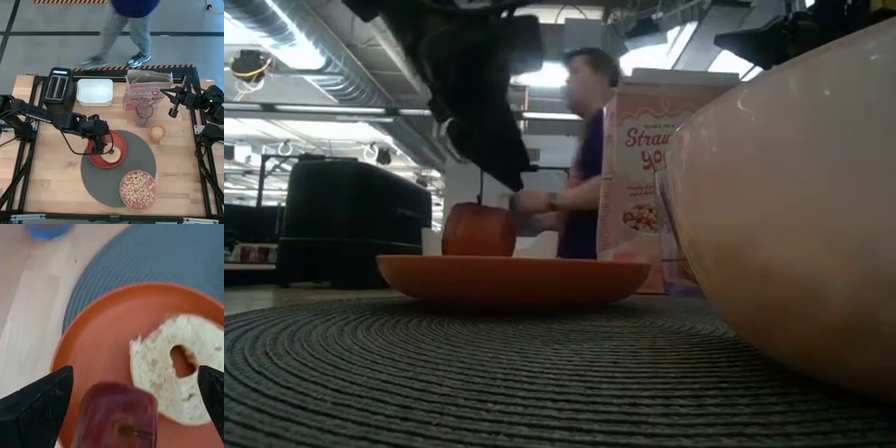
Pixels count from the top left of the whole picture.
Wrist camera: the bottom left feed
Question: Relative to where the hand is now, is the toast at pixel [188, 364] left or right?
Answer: right

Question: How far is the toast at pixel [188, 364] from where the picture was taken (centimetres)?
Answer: about 19.9cm

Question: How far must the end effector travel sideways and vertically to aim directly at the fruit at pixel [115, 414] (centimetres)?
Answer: left 1.0cm; down 3.5cm

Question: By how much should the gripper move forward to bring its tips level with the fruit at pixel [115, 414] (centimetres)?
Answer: about 0.8cm

